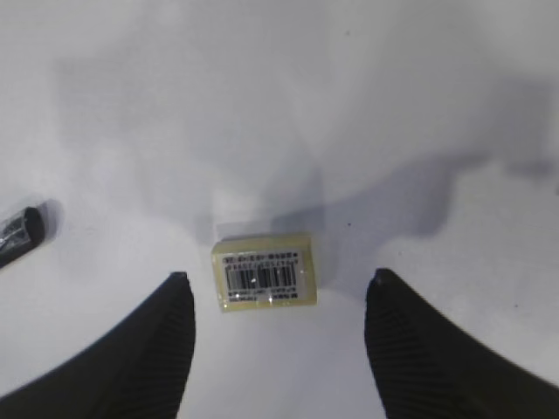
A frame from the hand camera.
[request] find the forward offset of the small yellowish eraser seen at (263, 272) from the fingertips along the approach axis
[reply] roughly 1.7 centimeters
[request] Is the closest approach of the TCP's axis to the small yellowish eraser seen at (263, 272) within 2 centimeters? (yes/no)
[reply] yes
